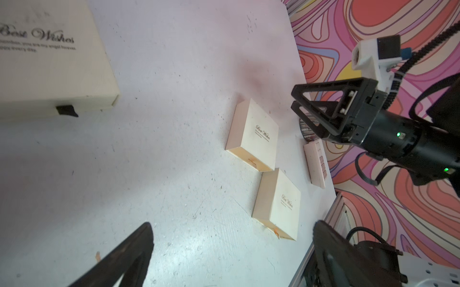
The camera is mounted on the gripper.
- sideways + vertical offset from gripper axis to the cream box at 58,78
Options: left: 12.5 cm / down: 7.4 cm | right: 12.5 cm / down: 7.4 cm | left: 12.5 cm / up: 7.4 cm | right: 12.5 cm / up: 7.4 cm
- left: 12.5 cm / up: 7.4 cm
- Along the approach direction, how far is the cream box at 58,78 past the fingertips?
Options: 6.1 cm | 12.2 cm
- 6.1 cm
